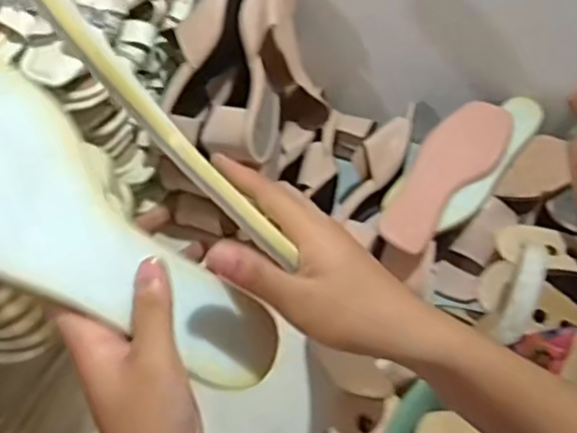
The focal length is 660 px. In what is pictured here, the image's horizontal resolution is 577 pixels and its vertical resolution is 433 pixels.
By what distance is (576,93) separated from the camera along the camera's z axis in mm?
752

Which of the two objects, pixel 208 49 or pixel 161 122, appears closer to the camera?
pixel 161 122

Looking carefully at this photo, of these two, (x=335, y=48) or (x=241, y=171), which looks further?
(x=335, y=48)

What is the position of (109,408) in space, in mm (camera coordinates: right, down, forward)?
(-81, 87, 313)

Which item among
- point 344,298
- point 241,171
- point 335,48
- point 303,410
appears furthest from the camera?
point 335,48

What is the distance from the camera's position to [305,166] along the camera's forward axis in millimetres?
767

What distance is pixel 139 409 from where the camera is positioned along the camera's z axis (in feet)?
1.020

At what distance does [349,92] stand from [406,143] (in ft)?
0.386

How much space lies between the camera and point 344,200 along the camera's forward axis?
832 mm

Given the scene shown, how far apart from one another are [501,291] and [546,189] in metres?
0.163

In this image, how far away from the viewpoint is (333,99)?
2.867ft

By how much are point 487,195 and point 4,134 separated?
556mm

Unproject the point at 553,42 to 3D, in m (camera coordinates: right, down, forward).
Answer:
(0.306, -0.201, 0.728)

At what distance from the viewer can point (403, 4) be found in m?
0.769

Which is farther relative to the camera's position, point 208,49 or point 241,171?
point 208,49

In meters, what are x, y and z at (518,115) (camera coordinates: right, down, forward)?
(0.273, -0.120, 0.757)

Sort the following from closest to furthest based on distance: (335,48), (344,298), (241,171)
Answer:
(344,298)
(241,171)
(335,48)

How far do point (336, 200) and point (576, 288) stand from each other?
0.991ft

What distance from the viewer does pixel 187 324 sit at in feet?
1.140

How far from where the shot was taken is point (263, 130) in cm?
70.1

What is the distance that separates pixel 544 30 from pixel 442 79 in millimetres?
141

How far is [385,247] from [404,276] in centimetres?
3.9

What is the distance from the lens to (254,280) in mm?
323
